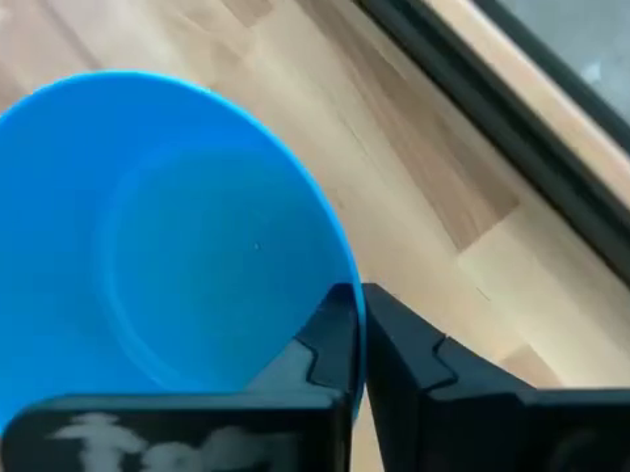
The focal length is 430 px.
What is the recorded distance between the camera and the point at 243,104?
0.800ft

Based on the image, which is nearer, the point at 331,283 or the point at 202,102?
the point at 202,102

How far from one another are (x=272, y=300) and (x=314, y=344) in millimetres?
73

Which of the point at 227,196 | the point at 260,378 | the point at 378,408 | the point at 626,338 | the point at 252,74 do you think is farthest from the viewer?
the point at 252,74

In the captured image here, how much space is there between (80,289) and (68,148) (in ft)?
0.163

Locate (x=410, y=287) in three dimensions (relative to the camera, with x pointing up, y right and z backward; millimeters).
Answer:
(-27, 50, -222)

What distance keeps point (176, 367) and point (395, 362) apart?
104mm

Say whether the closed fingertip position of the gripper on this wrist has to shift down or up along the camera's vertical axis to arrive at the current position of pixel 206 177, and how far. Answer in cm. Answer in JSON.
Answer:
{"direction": "up", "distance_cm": 3.7}

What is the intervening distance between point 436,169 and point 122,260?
0.505 ft

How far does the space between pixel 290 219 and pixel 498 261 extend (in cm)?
12.7

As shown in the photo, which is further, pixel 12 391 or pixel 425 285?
pixel 425 285

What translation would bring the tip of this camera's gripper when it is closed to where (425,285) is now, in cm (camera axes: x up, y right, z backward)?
(-0.7, 4.5, -11.1)

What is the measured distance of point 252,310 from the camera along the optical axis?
0.146 metres

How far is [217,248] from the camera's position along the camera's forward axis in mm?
146

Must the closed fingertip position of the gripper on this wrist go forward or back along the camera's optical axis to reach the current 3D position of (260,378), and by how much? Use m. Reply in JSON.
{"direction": "back", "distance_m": 0.047}

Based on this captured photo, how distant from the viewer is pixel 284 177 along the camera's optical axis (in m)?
0.133

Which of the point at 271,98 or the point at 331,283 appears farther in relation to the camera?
the point at 271,98

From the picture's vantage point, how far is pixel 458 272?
0.712 feet

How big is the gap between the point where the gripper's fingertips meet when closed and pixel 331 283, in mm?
27

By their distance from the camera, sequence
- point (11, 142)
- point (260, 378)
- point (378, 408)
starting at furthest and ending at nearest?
point (11, 142) > point (378, 408) > point (260, 378)

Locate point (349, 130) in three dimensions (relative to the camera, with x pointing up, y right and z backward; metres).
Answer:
(0.057, 0.019, -0.231)

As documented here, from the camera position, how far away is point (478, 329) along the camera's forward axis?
214mm

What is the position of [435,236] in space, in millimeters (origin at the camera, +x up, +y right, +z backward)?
(0, 62, -220)

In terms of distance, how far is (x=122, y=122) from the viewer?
12.0 centimetres

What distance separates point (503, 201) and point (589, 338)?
7.8 centimetres

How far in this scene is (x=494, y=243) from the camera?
0.701ft

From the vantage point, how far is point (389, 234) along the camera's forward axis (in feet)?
0.738
